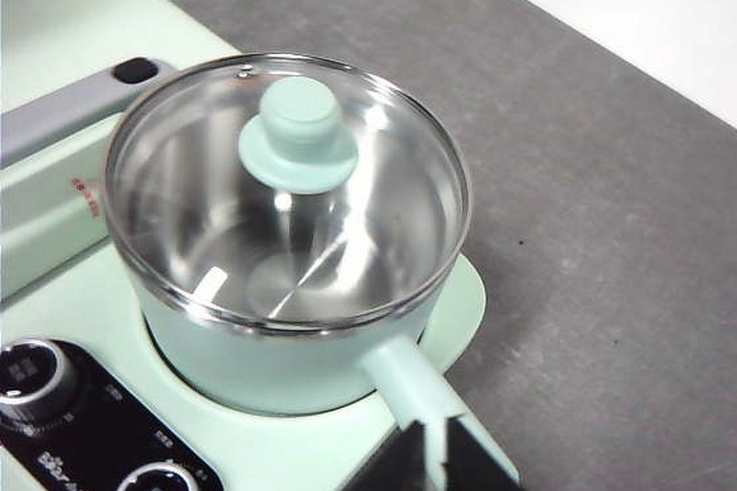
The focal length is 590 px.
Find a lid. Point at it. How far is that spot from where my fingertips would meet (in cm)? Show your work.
Where the fingertips would meet: at (437, 439), depth ≈ 12.3 cm
Lid: at (285, 196), depth ≈ 25.5 cm
Ahead = object depth - fingertip depth = 25.5 - 12.3 = 13.2 cm
Right of the fingertips ≈ -6.4 cm
Down from the fingertips ≈ -7.3 cm
Straight-line distance = √(ahead² + right² + down²) = √(13.2² + (-6.4)² + (-7.3)²) = 16.4 cm
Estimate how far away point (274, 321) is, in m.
0.224
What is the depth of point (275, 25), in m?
0.549
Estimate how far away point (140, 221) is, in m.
0.254
